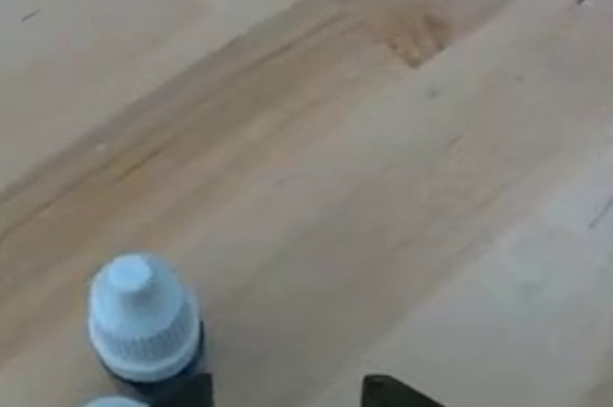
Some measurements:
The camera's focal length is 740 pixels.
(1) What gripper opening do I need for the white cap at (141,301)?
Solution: 0.7 in
